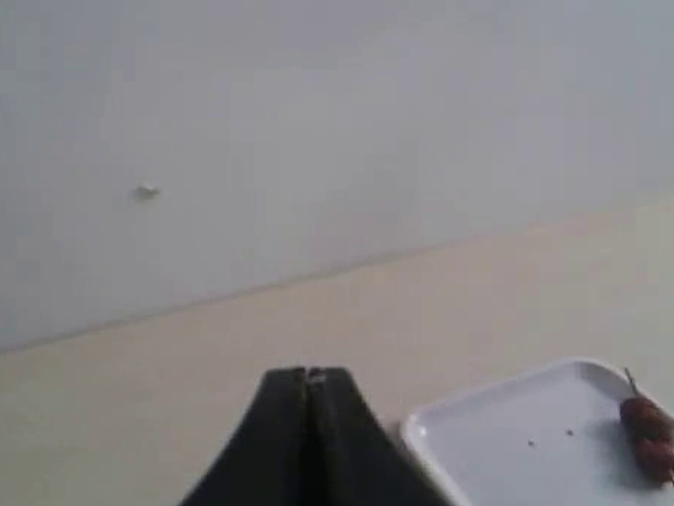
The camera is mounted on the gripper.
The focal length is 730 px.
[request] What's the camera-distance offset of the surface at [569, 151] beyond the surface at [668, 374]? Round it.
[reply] Approximately 18 cm.
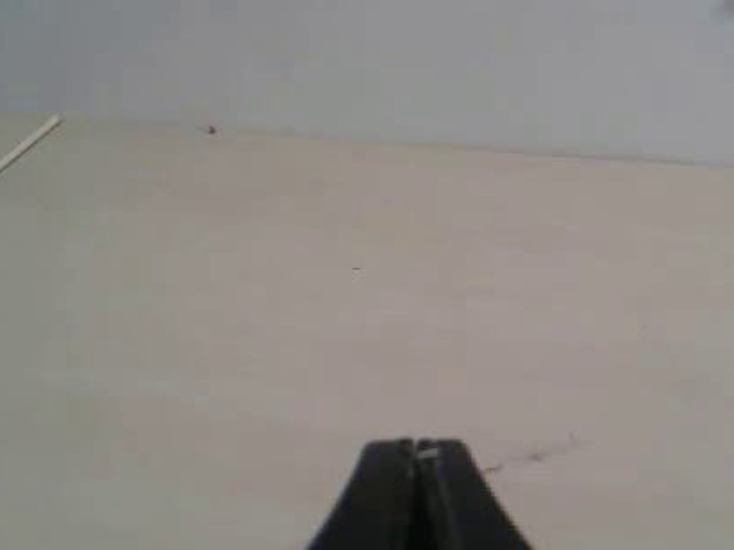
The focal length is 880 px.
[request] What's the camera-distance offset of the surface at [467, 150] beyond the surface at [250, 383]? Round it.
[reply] Approximately 25 cm.
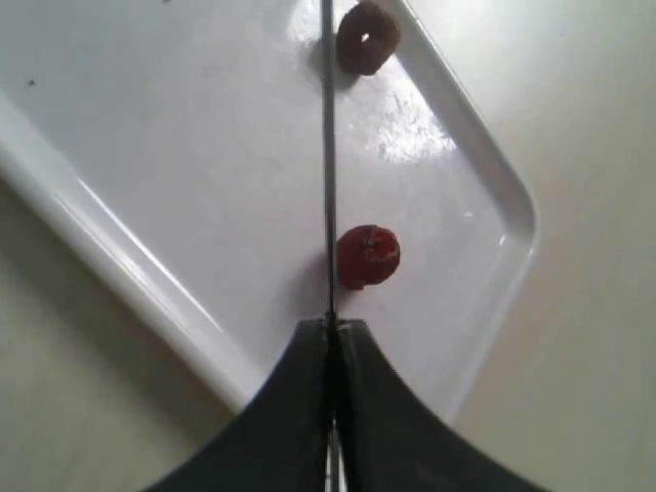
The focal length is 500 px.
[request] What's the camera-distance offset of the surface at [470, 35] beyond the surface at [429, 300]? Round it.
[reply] Approximately 6 cm.
